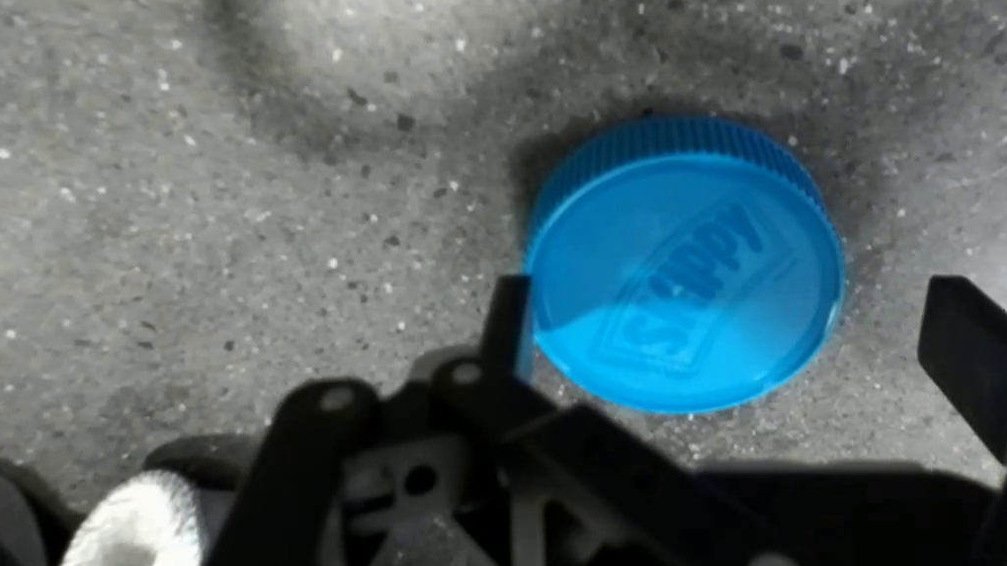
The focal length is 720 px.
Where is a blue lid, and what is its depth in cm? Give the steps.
Location: (686, 253)
Edge pixels: (526, 264), (843, 264)
Span in the image = 843 − 526 = 317 px
Physical span ≈ 6.8 cm
Depth = focal length × physical span / span in the image = 720 × 6.8 / 317 = 15.4 cm
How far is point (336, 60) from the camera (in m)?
0.153
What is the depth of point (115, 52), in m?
0.155
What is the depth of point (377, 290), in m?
0.183
